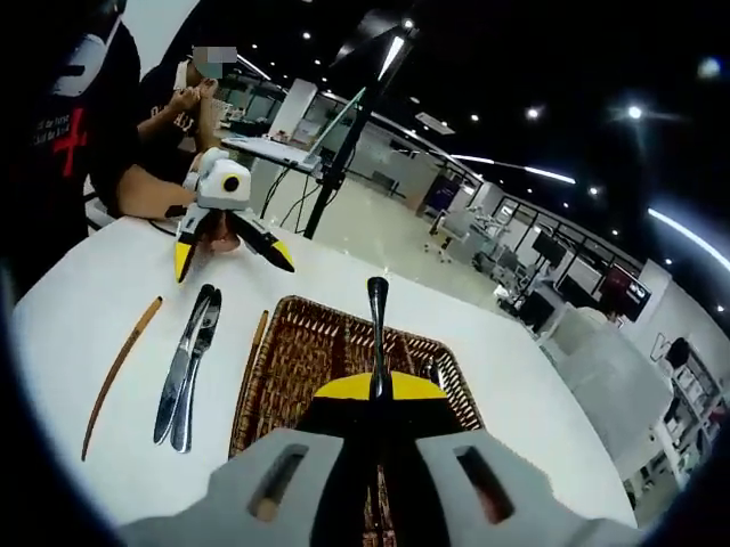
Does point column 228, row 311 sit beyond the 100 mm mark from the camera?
Yep.
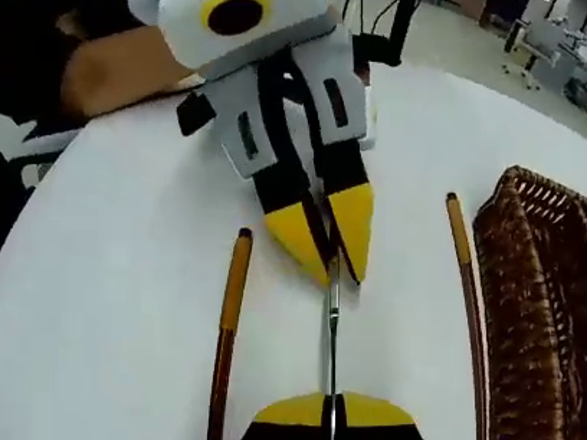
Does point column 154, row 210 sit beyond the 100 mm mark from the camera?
Yep.
